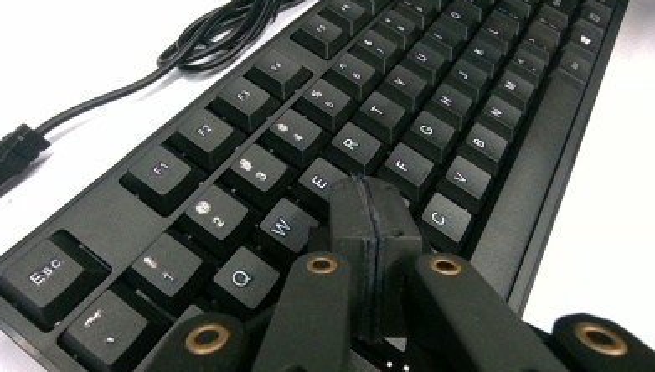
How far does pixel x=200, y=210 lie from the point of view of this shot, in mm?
Pixel x=200, y=210 sits about 105 mm away.
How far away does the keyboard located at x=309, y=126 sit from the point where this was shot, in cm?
12.5 cm.
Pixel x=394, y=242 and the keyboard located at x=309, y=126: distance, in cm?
Around 6.2 cm, point to point.
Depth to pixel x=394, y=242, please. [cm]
7.5 cm.
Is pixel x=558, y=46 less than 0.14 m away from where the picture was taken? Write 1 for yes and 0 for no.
0
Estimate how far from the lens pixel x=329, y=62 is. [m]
Somewhere near 0.145 m.
